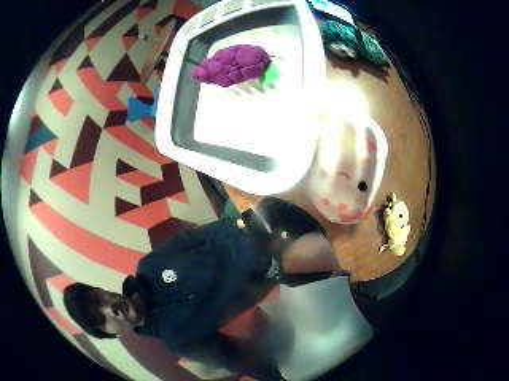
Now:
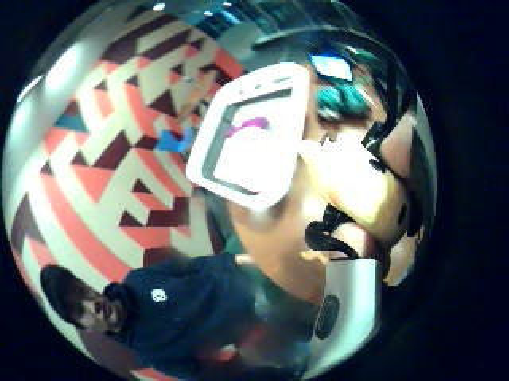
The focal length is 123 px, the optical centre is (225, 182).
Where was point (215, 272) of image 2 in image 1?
[219, 240]
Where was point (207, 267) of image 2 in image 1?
[210, 236]
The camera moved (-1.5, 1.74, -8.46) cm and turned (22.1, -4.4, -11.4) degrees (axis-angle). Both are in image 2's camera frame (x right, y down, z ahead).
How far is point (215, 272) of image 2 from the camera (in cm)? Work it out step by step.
Same point in image 1: (219, 240)
Lens distortion: too large to triangulate
Depth by eye ≈ 44.8 cm
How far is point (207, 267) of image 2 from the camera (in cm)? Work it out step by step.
Same point in image 1: (210, 236)
Lens distortion: too large to triangulate
Depth by eye ≈ 47.1 cm
